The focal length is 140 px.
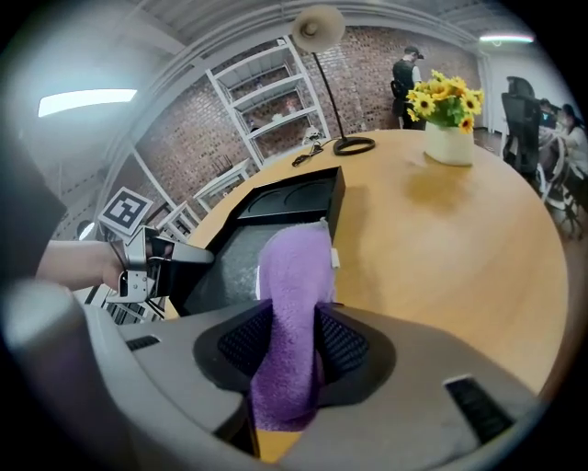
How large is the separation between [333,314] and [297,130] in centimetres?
246.8

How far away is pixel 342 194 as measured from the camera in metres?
0.22

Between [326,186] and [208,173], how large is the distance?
9.020ft

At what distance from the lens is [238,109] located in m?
1.42

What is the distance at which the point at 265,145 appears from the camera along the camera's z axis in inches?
79.26

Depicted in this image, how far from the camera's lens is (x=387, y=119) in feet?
5.77

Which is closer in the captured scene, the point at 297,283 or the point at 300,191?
the point at 297,283

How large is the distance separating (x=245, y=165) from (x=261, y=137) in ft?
2.18

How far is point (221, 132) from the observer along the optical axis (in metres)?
1.81

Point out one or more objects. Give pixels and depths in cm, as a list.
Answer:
- cloth [297, 267]: 9.6 cm

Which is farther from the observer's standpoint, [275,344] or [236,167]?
[236,167]

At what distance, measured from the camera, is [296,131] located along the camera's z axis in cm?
190.5

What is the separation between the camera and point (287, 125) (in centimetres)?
184.3

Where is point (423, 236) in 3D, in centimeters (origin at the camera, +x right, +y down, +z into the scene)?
(14.0, 0.5, 12.0)

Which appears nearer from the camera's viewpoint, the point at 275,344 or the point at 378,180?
the point at 275,344

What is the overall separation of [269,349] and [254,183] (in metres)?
0.55

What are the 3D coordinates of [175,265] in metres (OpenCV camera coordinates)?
(-0.190, 0.052, 0.174)

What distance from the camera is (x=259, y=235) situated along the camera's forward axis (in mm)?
230
